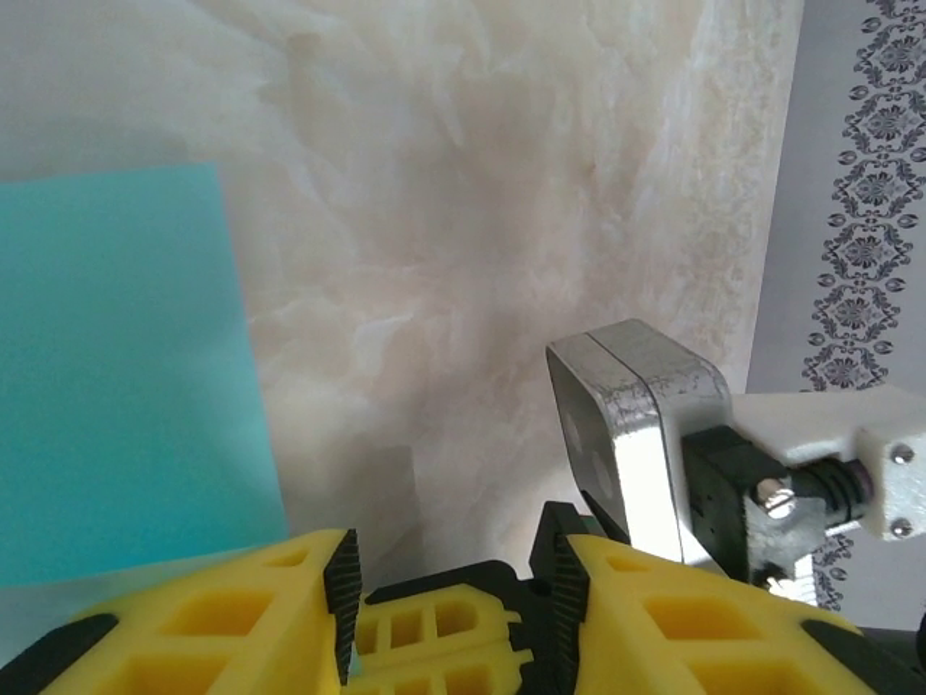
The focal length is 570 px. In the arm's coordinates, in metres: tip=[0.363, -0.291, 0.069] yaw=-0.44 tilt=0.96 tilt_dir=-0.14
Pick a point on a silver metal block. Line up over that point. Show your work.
Silver metal block: at (621, 449)
Spot straight below the gripper: (263, 478)
Offset right in the image ≈ 0.023 m
Offset up in the image ≈ 0.016 m
Image right, in the arm's axes = (cos(yaw), sin(yaw)) = (cos(-0.44), sin(-0.44)) = (0.905, -0.426)
Image up, in the arm's axes = (-sin(yaw), cos(yaw)) = (0.426, 0.905)
Move = offset right * image right + offset up * image up = 0.023 * (0.905, -0.426) + 0.016 * (0.426, 0.905) = (0.028, 0.005) m
Target = tip + move = (0.363, -0.291) + (0.028, 0.005) = (0.391, -0.286) m
Distance to move = sqrt(0.028^2 + 0.005^2) = 0.028 m
Lined up before the move (within 0.02 m)? 0.028 >= 0.02, so no
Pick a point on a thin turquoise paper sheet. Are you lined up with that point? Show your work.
Thin turquoise paper sheet: at (116, 377)
Spot straight below the gripper: (263, 478)
Offset right in the image ≈ -0.027 m
Offset up in the image ≈ 0.028 m
Image right, in the arm's axes = (cos(yaw), sin(yaw)) = (cos(-0.44), sin(-0.44)) = (0.905, -0.426)
Image up, in the arm's axes = (-sin(yaw), cos(yaw)) = (0.426, 0.905)
Move = offset right * image right + offset up * image up = -0.027 * (0.905, -0.426) + 0.028 * (0.426, 0.905) = (-0.013, 0.037) m
Target = tip + move = (0.363, -0.291) + (-0.013, 0.037) = (0.350, -0.254) m
Distance to move = sqrt((-0.013)^2 + 0.037^2) = 0.039 m
Lined up (within 0.02 m)? 0.039 >= 0.02, so no
